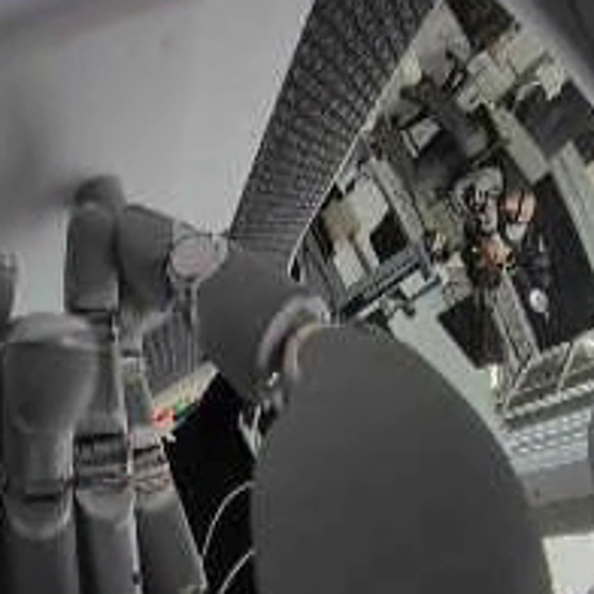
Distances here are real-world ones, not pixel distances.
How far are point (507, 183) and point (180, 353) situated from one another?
2.440 metres

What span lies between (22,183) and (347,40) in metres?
0.136

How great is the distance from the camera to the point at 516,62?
1.913 meters

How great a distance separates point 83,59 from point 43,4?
18mm

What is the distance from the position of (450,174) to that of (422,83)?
44.2cm

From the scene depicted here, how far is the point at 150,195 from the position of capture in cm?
15.7

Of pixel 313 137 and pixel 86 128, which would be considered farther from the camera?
pixel 313 137

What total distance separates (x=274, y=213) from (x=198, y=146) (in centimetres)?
13.9

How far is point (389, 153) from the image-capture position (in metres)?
2.212

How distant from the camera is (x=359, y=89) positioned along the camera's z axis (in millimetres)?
215

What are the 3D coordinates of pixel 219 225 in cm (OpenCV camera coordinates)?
(-4.4, -3.4, 23.7)

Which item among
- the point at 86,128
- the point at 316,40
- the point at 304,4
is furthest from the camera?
the point at 316,40

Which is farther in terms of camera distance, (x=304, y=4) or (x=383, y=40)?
(x=383, y=40)

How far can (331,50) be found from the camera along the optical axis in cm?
16.8

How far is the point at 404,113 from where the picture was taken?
209.2 cm

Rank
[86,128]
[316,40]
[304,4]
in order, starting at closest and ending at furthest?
[86,128] → [304,4] → [316,40]

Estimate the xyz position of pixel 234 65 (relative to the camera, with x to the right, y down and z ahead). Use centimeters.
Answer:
(-1.9, -6.3, 13.0)

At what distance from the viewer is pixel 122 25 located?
0.086m

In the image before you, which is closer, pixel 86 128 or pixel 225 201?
pixel 86 128

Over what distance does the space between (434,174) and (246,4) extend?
226.5cm

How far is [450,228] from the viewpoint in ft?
7.807

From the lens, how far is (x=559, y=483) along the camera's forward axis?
2525 millimetres

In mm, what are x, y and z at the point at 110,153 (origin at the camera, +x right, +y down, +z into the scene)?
(-57, -38, 118)
